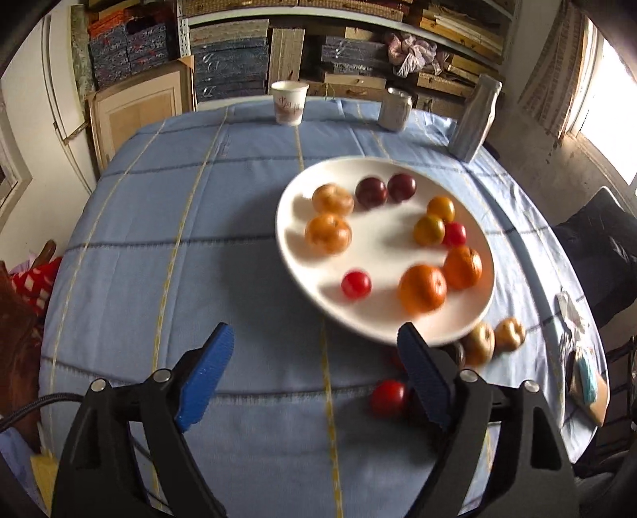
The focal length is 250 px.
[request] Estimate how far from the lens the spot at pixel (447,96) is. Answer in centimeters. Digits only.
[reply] 104.1
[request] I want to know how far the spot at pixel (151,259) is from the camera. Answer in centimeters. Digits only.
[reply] 23.5
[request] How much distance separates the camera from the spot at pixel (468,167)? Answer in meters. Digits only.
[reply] 0.425
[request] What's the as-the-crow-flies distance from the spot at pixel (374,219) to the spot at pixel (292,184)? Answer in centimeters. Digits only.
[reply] 10.4
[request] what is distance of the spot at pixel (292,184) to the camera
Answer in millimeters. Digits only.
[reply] 260
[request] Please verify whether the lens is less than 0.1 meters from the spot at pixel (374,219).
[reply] No
